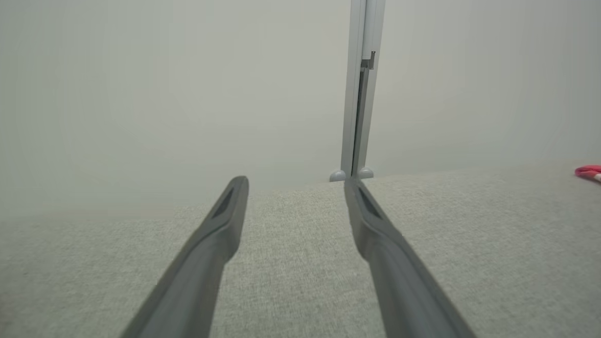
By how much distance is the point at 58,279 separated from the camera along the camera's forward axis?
160mm

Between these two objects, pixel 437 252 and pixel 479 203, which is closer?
pixel 437 252

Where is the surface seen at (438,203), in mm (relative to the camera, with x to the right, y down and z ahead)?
(131, 33, 234)

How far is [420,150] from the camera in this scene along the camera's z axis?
2.023 feet

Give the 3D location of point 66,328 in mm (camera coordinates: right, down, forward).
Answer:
(-125, 85, 128)

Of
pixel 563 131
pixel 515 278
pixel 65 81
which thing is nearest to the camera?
pixel 515 278

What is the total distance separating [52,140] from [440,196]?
648 mm

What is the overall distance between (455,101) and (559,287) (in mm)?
538

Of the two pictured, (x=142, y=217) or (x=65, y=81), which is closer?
(x=142, y=217)

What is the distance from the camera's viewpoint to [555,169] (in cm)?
30.6

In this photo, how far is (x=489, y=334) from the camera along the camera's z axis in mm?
118

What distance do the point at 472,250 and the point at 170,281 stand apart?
191 mm

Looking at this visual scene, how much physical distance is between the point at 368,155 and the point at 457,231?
416 millimetres

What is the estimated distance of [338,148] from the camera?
22.50 inches

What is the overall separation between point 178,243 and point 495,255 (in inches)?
9.08

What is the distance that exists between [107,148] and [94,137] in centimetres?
3.0

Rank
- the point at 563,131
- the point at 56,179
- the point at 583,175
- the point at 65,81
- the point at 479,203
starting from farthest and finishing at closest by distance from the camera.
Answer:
the point at 563,131 > the point at 56,179 > the point at 65,81 > the point at 583,175 > the point at 479,203

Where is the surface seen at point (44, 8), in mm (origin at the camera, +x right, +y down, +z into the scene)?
(-410, -257, 374)

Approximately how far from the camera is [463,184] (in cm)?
27.0

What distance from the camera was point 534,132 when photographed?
25.87 inches

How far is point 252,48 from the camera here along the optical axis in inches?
17.87

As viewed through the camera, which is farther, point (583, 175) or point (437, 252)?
point (583, 175)

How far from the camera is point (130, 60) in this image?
0.427 metres
